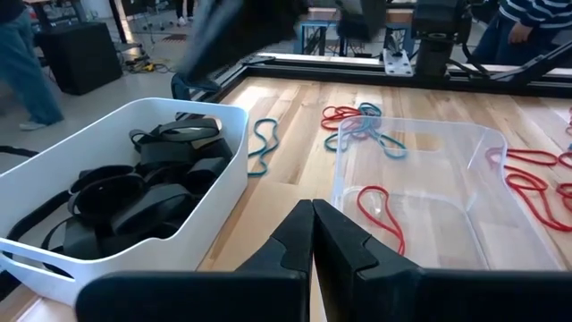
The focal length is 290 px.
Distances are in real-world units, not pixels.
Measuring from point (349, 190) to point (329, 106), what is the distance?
8.42 inches

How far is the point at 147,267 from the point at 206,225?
0.063 metres

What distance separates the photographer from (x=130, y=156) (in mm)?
305

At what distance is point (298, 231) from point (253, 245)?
0.608 feet

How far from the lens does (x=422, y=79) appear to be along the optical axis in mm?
536

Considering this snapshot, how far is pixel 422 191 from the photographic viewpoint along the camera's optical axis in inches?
11.94

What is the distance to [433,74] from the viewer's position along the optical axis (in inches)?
20.90

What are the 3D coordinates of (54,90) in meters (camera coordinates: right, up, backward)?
(-2.349, 0.733, -2.882)

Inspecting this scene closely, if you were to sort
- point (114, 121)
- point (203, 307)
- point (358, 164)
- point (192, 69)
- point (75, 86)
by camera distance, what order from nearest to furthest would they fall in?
point (203, 307), point (192, 69), point (114, 121), point (358, 164), point (75, 86)

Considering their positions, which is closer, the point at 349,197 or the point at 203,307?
the point at 203,307

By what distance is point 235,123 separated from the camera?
297mm

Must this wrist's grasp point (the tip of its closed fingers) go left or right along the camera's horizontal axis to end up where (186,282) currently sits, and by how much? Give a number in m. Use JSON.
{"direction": "left", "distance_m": 0.022}

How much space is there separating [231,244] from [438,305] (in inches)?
9.19

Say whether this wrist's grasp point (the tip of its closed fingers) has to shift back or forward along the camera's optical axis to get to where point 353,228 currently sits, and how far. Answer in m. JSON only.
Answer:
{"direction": "back", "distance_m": 0.031}

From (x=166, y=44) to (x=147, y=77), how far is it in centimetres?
109.4

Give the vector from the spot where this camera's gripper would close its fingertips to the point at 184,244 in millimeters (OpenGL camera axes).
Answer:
(-82, -37, -91)

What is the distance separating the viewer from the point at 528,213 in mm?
276

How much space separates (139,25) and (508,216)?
207.04 inches

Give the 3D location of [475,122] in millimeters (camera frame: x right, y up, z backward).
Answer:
(281, 62, -432)

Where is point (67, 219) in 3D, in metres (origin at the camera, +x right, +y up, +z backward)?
(-0.174, -0.044, -0.225)

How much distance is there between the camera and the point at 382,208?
283mm

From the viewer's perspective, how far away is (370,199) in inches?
11.57

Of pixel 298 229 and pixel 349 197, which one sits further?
pixel 349 197

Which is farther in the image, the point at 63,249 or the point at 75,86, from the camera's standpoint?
the point at 75,86

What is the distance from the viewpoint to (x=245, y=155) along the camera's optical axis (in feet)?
0.947

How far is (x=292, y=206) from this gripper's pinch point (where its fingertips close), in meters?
0.184

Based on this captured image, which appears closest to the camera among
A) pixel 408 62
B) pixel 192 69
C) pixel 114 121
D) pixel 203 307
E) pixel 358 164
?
pixel 203 307
